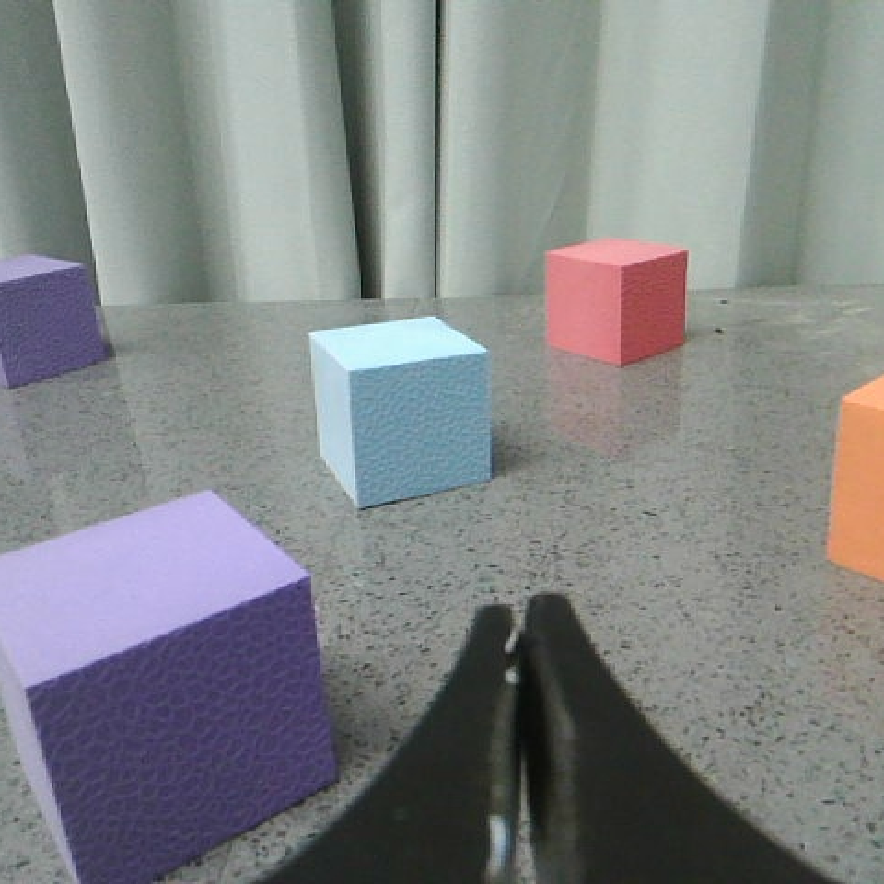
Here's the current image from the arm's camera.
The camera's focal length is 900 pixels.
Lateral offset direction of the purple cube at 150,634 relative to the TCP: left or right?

Left

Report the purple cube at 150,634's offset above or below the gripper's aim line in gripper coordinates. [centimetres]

Down: 3.8 centimetres

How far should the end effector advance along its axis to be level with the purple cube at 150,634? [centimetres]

6.4 centimetres

